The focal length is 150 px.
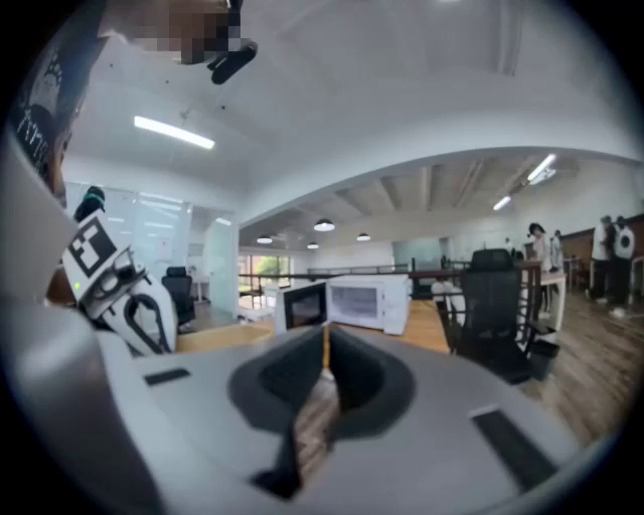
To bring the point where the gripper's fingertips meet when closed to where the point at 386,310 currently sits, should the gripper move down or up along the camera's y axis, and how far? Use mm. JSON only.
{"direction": "down", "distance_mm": 211}

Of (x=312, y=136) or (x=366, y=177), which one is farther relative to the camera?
(x=312, y=136)

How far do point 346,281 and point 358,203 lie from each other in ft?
19.061

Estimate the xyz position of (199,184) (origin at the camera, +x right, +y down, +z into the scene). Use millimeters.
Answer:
(-2666, -1444, 2494)

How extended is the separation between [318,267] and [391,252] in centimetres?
368.2

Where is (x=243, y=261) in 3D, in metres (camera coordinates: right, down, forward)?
(-3.571, 0.351, 6.040)

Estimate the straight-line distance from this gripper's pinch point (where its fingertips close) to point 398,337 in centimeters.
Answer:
68.2

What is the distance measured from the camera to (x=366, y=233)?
6891 millimetres

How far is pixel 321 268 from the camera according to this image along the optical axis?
7778 millimetres

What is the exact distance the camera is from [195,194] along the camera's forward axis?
2433 millimetres

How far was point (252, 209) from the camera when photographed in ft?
9.843

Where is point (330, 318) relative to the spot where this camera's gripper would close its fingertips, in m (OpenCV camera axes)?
(0.034, 0.332, 0.742)

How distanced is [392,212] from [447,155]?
565.7cm

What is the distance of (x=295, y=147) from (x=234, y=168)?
180.5cm

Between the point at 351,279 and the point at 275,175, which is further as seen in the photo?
the point at 275,175

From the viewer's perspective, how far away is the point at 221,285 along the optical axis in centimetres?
309.9

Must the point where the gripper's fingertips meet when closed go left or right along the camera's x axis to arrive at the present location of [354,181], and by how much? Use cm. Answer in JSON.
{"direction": "right", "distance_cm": 37.1}

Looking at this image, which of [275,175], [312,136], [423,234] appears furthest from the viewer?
[423,234]

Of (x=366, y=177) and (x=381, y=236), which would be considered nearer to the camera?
(x=366, y=177)

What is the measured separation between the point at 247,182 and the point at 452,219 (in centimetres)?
747.8

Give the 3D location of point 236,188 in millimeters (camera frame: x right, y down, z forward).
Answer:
(-2109, -1525, 3135)

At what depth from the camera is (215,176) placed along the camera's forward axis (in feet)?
9.037

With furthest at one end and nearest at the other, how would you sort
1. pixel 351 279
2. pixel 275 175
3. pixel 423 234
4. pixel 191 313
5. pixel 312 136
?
pixel 423 234
pixel 275 175
pixel 312 136
pixel 191 313
pixel 351 279

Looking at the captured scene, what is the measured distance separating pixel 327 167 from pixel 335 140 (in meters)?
0.466

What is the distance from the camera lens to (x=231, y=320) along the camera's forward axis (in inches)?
111.59

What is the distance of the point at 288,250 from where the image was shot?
7.016 meters

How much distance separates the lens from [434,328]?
615mm
